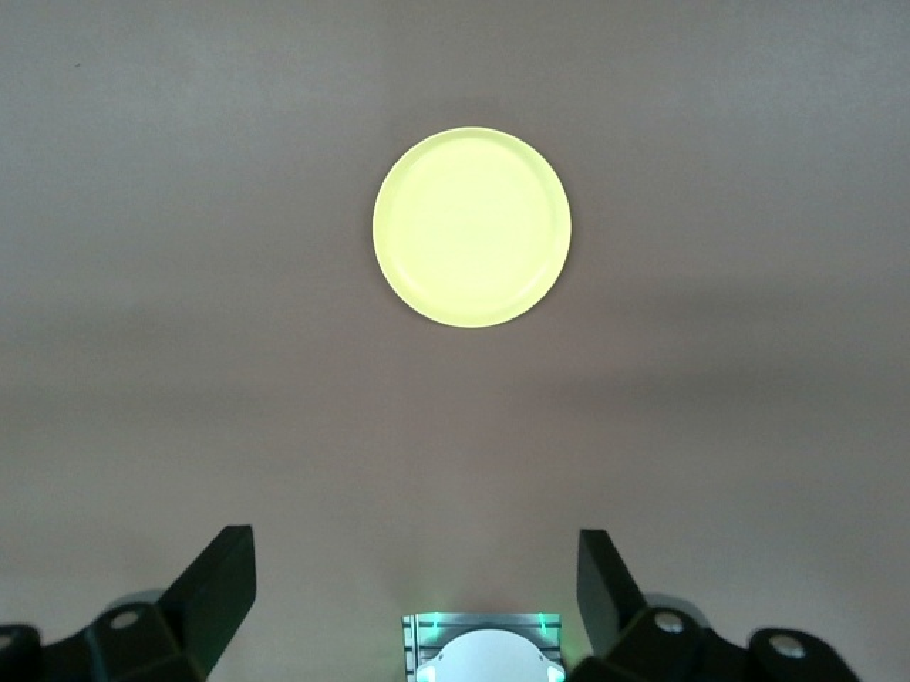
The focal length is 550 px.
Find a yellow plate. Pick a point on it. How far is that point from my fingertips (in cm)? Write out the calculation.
Where the fingertips would meet: at (422, 543), depth ≈ 16.4 cm
Yellow plate: at (472, 223), depth ≈ 52.1 cm
Ahead = object depth - fingertip depth = 52.1 - 16.4 = 35.7 cm
Right of the fingertips ≈ 2.4 cm
Down from the fingertips ≈ -17.3 cm
Total distance = √(ahead² + right² + down²) = √(35.7² + 2.4² + (-17.3)²) = 39.7 cm
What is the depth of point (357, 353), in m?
0.563
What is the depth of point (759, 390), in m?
0.562
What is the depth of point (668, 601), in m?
0.635
